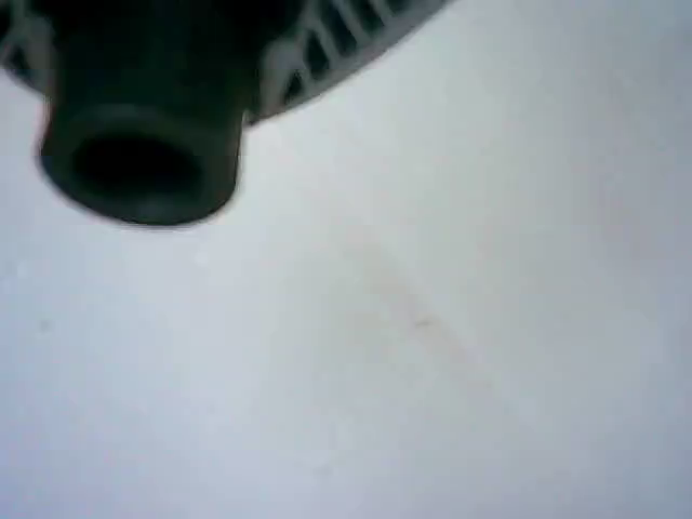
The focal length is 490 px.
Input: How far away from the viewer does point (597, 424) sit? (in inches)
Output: 9.4
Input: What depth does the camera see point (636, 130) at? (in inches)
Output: 8.7
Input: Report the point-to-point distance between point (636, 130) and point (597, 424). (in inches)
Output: 5.5
